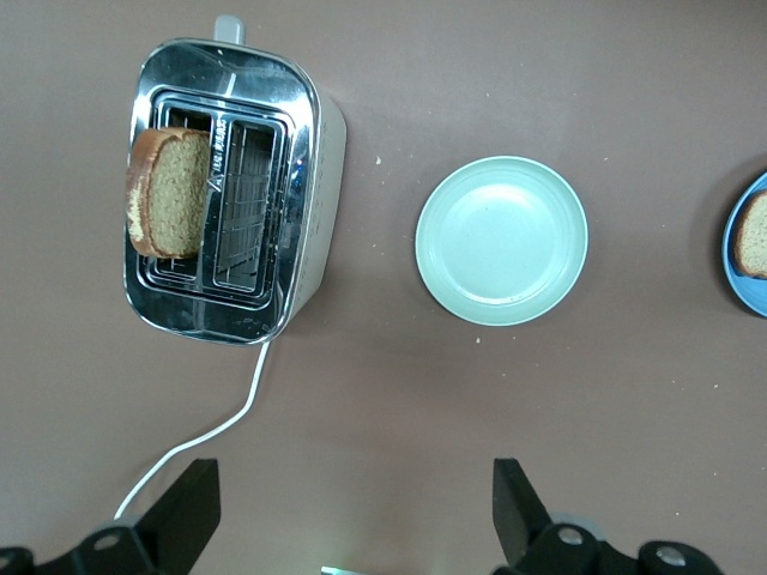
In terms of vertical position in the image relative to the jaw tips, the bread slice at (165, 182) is further up.
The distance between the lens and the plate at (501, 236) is 55.4 centimeters.
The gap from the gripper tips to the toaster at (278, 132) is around 28.9 centimeters.
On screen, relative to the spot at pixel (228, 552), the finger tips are higher.
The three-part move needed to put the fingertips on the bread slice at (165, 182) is 16.1 centimeters left, 13.0 centimeters up and 20.3 centimeters forward.
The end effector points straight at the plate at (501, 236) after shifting 14.6 centimeters right and 9.5 centimeters up.
